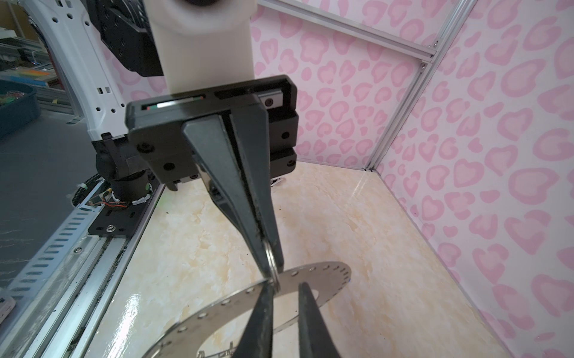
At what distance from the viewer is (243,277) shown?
0.373m

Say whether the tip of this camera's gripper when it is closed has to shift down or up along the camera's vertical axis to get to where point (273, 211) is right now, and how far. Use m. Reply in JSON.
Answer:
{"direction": "up", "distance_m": 0.036}

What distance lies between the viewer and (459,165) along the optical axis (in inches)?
21.35

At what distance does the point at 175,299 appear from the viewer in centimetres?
32.1

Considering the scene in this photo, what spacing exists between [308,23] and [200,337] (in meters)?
0.685

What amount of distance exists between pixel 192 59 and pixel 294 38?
22.83 inches

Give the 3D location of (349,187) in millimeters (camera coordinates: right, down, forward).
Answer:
(214, 24, 679)

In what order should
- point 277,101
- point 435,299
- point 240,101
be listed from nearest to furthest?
1. point 240,101
2. point 277,101
3. point 435,299

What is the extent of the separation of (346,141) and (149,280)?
0.728 metres

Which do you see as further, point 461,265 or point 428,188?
point 428,188

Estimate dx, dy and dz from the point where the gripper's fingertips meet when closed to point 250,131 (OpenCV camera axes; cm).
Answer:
(-1.8, -7.4, 1.3)

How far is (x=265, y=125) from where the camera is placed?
0.360 ft

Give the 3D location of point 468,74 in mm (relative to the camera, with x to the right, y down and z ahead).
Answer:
(501, -272, 550)

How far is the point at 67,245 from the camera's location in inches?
13.35

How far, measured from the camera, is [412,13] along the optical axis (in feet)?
1.892

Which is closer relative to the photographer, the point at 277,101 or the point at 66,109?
the point at 277,101

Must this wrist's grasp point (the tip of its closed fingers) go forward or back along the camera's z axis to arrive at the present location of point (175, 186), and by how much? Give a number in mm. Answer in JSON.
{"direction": "forward", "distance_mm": 52}

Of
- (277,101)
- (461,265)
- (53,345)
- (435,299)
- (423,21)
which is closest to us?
(277,101)

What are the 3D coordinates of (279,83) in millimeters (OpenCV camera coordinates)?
(-4, -60, 134)

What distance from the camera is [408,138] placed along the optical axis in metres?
0.711

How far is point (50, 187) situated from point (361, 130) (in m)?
0.880

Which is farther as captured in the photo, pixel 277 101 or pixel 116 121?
pixel 116 121

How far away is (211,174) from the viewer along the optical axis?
0.319 feet

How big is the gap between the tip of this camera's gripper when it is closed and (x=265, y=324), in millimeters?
26

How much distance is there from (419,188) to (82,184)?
2.913 feet

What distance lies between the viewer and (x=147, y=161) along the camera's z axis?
0.118 meters

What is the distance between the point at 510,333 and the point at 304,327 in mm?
622
